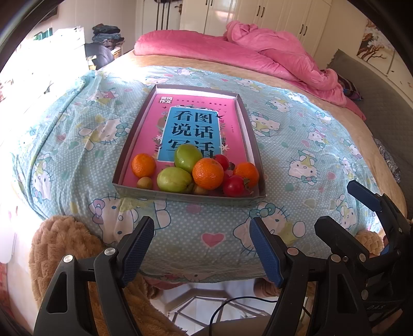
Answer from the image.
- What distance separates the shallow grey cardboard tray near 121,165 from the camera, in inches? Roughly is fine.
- 9 inches.
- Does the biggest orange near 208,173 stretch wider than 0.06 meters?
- No.
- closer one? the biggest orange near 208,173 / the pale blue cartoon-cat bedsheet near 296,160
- The biggest orange.
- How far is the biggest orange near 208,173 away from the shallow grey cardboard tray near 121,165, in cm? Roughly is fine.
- 13 centimeters.
